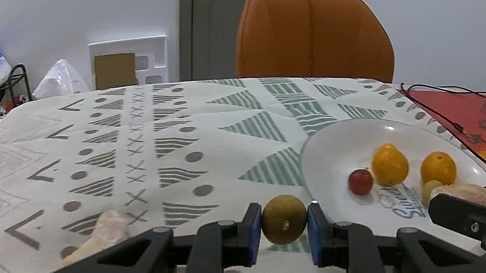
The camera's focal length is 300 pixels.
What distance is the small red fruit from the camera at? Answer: ~26.8 centimeters
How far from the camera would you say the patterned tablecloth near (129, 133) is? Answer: ~31.4 centimeters
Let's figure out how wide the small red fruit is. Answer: ~2.5 centimeters
